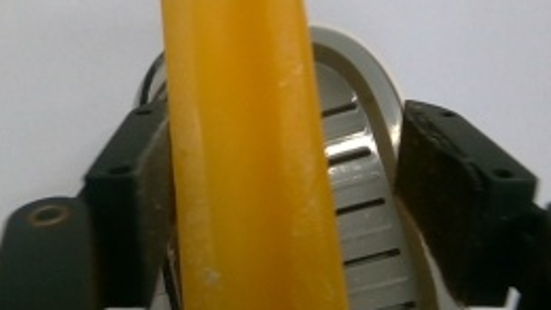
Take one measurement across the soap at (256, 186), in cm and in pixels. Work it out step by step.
True size ~ 3.0 cm
Edges: (177, 198), (328, 176)
Size in the image = sqrt((328 - 177)**2 + (198 - 176)**2) = 153 px
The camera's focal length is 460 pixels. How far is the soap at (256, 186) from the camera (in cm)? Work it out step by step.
Distance = focal length * true size / size in the image = 460 * 3.0 / 153 = 9.0 cm
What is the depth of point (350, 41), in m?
0.149
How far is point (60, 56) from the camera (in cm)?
18.8
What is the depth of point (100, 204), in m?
0.077
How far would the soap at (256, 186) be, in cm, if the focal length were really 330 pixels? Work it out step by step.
Distance = focal length * true size / size in the image = 330 * 3.0 / 153 = 6.5 cm
